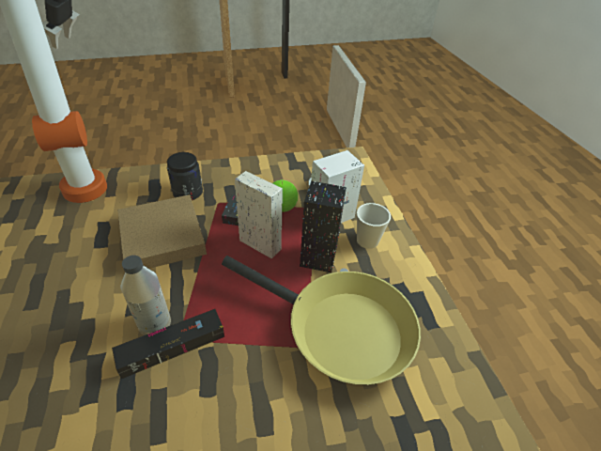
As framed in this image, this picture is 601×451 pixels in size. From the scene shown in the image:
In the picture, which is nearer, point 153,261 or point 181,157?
point 153,261

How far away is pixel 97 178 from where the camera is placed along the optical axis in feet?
3.387

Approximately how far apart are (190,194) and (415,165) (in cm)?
176.8

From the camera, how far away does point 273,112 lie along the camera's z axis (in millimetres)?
2849

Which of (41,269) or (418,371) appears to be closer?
(418,371)

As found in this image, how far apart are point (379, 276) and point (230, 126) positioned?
6.768 feet

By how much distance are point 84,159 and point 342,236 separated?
653mm

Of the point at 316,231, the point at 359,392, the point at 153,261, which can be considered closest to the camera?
the point at 359,392

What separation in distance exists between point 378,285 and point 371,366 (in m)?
0.168

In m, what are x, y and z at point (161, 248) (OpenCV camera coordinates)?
(-0.300, 0.050, 0.866)

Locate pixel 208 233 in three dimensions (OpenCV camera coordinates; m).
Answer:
(-0.220, 0.019, 0.958)

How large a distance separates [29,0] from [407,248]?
0.943m

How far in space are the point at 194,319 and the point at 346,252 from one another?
0.375 m

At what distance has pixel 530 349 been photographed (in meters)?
1.593

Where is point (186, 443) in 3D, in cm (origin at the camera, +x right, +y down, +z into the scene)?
(-17.9, 34.1, 63.0)

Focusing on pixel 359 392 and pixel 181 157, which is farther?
pixel 181 157

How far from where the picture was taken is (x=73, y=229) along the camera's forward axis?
3.105 feet

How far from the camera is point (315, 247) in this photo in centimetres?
84.2

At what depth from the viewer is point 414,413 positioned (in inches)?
26.68

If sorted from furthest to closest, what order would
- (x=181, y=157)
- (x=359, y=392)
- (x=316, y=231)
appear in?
1. (x=181, y=157)
2. (x=316, y=231)
3. (x=359, y=392)

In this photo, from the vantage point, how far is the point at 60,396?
672 millimetres

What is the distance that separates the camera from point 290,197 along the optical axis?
97.7 centimetres

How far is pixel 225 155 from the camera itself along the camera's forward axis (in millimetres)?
2445
